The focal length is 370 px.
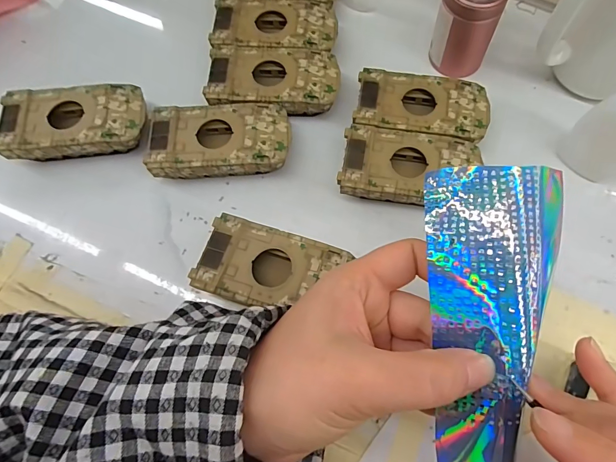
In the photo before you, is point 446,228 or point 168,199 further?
point 168,199

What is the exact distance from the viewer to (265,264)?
0.24m

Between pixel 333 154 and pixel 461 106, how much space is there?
10.0 centimetres

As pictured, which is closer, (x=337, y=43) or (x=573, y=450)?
(x=573, y=450)

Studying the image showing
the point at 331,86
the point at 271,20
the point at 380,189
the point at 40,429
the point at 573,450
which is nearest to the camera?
the point at 573,450

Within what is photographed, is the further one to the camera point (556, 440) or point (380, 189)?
point (380, 189)

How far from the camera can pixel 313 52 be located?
29.5 cm

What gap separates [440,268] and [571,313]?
0.14 metres

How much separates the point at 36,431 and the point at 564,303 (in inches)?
11.21

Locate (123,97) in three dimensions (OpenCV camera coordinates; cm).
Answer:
(-13.1, -9.7, 29.6)

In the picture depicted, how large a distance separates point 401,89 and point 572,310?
0.641 feet

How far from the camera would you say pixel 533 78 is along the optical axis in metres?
0.29

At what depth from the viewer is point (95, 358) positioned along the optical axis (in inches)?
6.78

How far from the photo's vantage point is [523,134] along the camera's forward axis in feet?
0.91

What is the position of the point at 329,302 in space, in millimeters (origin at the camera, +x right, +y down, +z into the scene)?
(10, 31, 161)

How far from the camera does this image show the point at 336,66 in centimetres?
29.3

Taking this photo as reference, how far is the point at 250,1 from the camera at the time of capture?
0.32 m

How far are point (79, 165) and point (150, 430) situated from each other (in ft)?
0.80

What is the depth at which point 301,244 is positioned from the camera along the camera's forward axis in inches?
9.41

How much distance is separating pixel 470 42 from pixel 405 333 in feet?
0.76

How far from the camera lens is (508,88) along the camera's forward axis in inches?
11.69

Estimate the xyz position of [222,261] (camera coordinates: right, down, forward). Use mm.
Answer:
(-50, 19, 239)

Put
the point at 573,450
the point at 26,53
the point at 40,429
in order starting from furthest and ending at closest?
the point at 26,53 → the point at 40,429 → the point at 573,450
